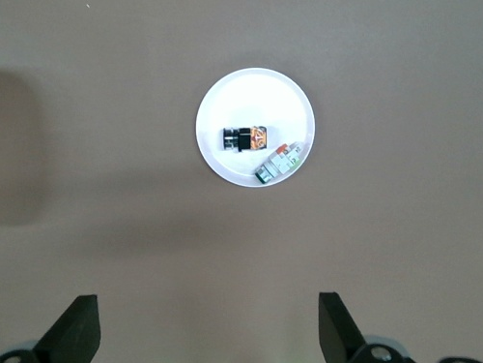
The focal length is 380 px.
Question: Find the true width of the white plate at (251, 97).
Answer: The estimated width of the white plate at (251, 97) is 18.4cm.

